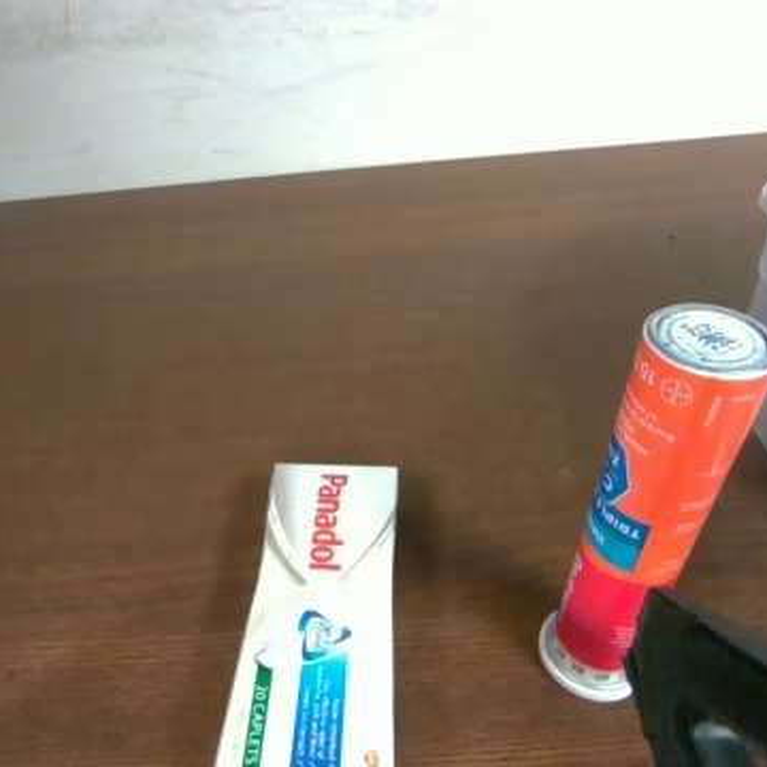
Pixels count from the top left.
Q: How far past the fingertips, in the pointing direction, is the white Panadol box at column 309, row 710?
A) 12 centimeters B) 7 centimeters C) 20 centimeters D) 34 centimeters
A: B
Q: The white Panadol box is the target. How far do I shift sideways and vertically to align?
A) right: 0 centimeters; down: 10 centimeters B) right: 0 centimeters; up: 10 centimeters
A: A
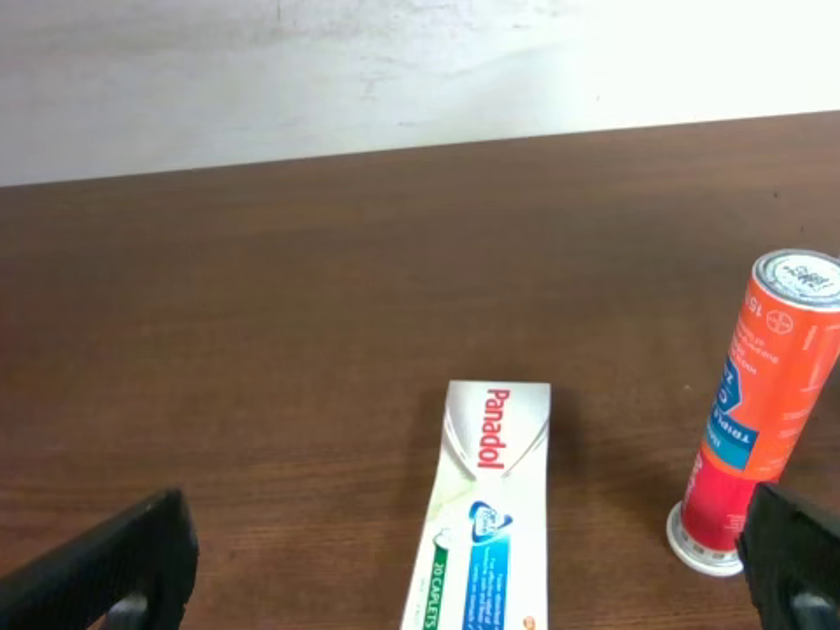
Q: How far past the fingertips, in the pointing direction, is the white Panadol box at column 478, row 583?
A) 3 centimeters B) 7 centimeters
A: B
Q: The white Panadol box is the target. How far do I shift sideways and vertically to align?
A) right: 0 centimeters; down: 10 centimeters B) right: 0 centimeters; up: 10 centimeters
A: A
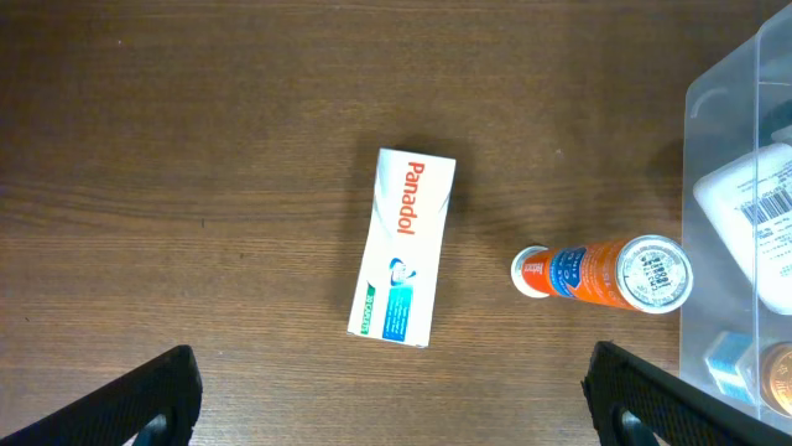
Q: How far past the fingertips, in the pointing direction, is the white Panadol box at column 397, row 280?
A) 5 centimeters B) 8 centimeters C) 14 centimeters
A: C
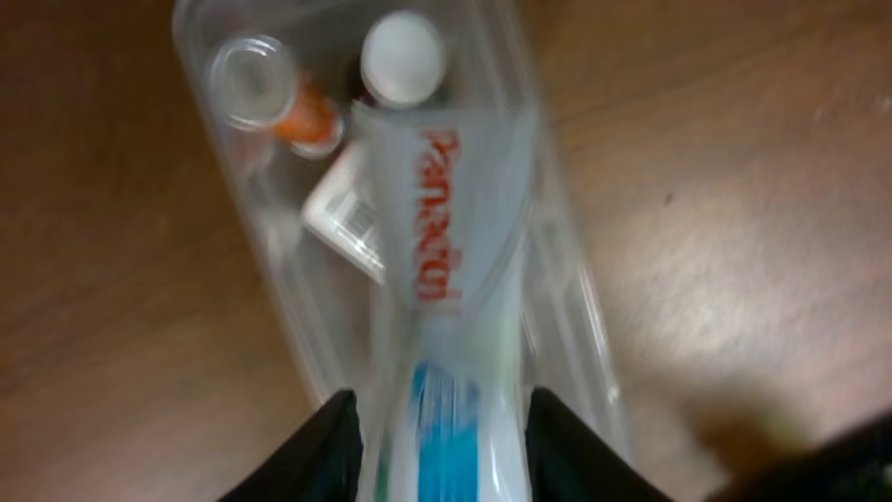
Q: How far past the fingertips, in the pointing direction, is the container at column 326, row 294?
A) 37 centimeters B) 18 centimeters
A: B
